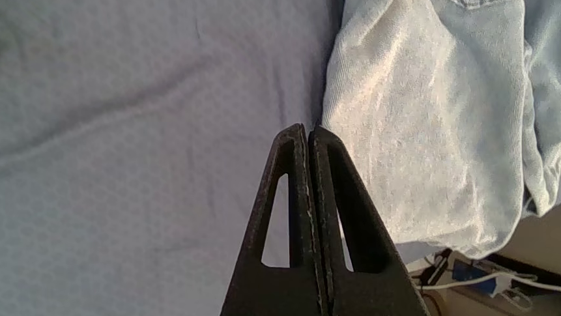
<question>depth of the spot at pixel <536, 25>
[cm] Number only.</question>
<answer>38.8</answer>
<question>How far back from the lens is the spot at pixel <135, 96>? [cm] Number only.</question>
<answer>24.1</answer>
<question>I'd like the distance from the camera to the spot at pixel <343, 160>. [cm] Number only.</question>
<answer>11.5</answer>
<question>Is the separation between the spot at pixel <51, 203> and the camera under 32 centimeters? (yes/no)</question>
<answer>Yes.</answer>
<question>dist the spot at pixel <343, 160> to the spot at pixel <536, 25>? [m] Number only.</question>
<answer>0.369</answer>
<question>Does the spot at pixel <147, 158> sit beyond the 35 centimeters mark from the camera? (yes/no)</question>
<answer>No.</answer>
